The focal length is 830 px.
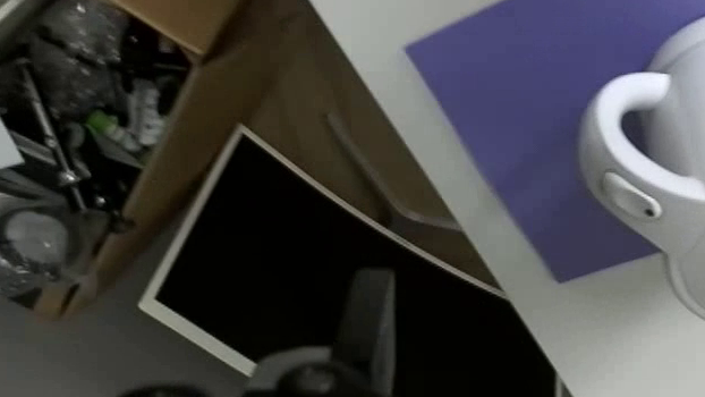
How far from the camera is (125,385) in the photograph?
1277mm

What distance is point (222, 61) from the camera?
102.0cm

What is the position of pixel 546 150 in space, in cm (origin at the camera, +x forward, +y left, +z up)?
(63.4, -15.1, 3.8)

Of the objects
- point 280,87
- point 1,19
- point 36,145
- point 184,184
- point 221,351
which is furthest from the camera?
point 280,87

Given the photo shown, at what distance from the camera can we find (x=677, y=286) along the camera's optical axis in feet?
1.51

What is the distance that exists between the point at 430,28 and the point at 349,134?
97.9cm

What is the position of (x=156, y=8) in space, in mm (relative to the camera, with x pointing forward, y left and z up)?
(951, 210, 208)

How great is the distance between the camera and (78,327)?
130.3 centimetres

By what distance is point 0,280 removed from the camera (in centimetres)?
123.3

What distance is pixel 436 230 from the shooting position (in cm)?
166.1

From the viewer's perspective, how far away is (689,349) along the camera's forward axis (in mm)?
733

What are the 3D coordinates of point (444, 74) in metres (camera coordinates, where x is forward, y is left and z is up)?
(0.613, -0.069, 0.092)

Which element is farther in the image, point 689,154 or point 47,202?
point 47,202

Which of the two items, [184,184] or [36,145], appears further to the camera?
[184,184]

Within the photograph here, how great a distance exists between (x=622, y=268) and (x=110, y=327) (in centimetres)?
88.3

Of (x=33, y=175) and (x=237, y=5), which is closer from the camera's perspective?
(x=237, y=5)

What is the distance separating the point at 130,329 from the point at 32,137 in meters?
0.36

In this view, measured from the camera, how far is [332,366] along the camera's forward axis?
0.12 metres

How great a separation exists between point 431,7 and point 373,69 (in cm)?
7.0

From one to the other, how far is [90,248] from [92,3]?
0.33m

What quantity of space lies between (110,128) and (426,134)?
69.0 centimetres

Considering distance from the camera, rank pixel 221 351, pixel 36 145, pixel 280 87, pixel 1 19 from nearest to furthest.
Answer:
pixel 1 19 < pixel 36 145 < pixel 221 351 < pixel 280 87

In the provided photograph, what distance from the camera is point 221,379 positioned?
1358mm
